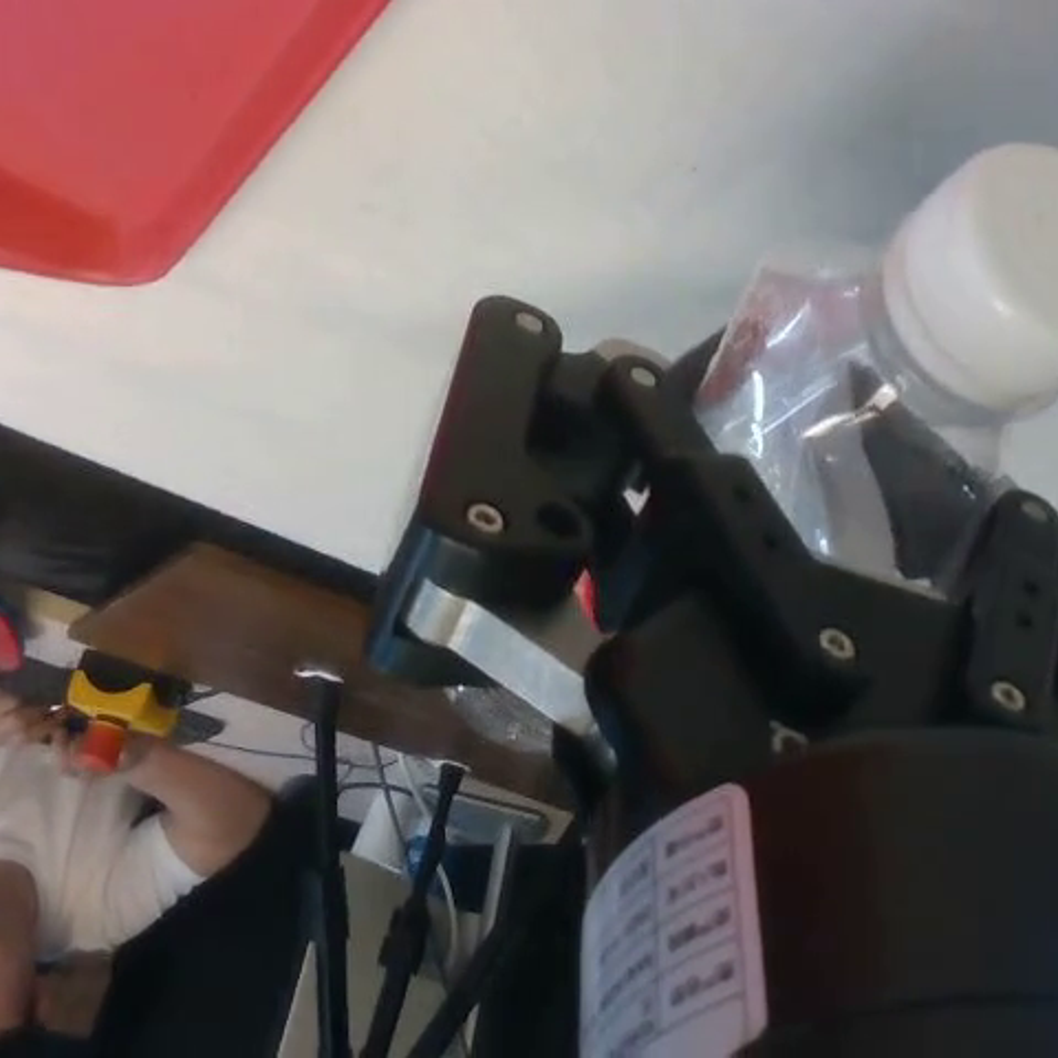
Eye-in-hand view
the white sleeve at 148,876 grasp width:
0.3 feet
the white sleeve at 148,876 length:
0.6 feet
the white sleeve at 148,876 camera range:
6.1 feet
